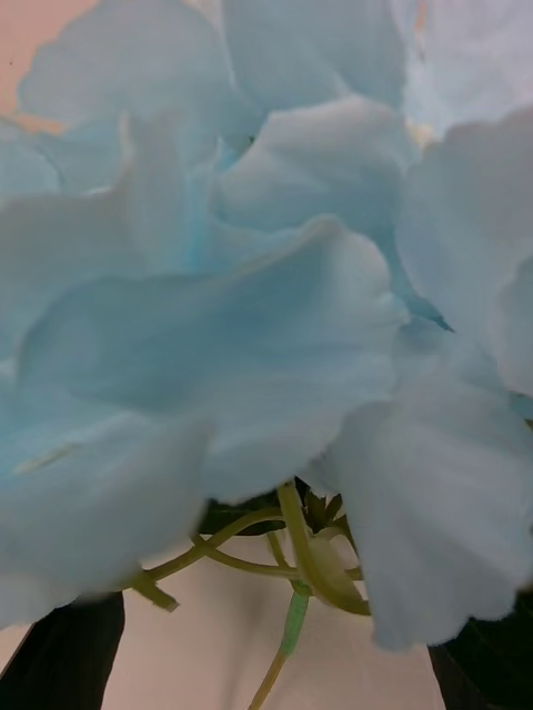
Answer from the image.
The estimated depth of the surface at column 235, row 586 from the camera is 13.9 centimeters.
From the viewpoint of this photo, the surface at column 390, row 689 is 13.2 centimeters away.
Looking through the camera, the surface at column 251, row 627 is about 14.2 centimeters away.
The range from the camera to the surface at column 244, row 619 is 14.2 centimeters.
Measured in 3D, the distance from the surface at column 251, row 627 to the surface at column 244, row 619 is 0.3 centimeters.
